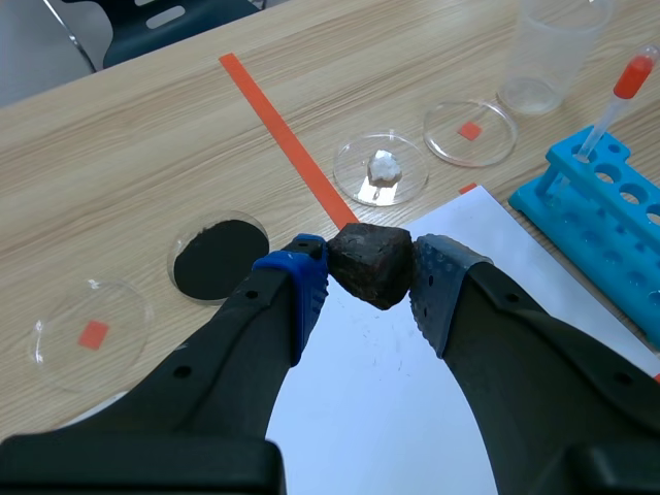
Is point (56,389) nearer than 14 centimeters to the camera or not?
No.
Can you tell if point (433,36) is more than 30 centimeters away from the camera?
Yes.
Guess how far point (258,471) is from the lens. In centimeters, please. No need to be exact.
Around 5 centimeters.
distance from camera to point (138,464)? In centimeters, please. No need to be exact.
Around 5 centimeters.
Quick one: depth of point (584,137)? In centimeters, please. No need to be exact.
Around 30 centimeters.
Point (306,196) and point (286,440): which one is nearer to the camera?
Point (286,440).
What's the length of the vector from point (433,36) to point (286,440)? In centimeters, please. No need to be exact.
Around 48 centimeters.
